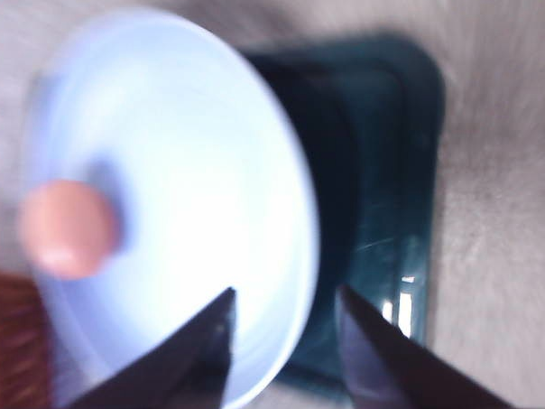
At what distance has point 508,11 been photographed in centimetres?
14.0

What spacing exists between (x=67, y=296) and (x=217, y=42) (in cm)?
18.9

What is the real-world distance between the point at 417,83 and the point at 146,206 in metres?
0.158

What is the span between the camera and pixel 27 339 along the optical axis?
301 millimetres

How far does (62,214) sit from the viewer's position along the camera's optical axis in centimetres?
22.7

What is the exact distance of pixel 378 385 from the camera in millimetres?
82

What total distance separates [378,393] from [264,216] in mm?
116

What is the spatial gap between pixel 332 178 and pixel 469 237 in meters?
0.060

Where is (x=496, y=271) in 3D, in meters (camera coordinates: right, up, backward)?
(0.085, -0.025, -0.153)

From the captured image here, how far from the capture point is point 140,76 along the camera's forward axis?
21.4 centimetres

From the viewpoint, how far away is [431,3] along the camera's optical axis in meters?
0.153

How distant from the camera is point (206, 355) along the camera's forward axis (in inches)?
3.39

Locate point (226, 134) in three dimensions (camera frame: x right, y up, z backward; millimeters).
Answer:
(-22, 33, -195)

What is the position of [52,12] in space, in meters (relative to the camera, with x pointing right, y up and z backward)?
(-0.146, 0.128, -0.275)

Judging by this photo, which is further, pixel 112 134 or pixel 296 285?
pixel 112 134

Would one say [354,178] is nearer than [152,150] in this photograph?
Yes

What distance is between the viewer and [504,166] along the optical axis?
14.8 cm

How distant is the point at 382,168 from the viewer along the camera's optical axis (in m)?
0.167

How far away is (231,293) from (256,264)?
3.17 inches

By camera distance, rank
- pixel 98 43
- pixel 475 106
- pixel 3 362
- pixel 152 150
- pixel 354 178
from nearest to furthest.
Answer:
1. pixel 475 106
2. pixel 354 178
3. pixel 98 43
4. pixel 152 150
5. pixel 3 362

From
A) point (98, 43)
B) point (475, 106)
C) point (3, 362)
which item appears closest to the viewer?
point (475, 106)

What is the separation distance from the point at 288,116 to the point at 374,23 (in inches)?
2.08

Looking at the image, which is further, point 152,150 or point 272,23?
point 152,150
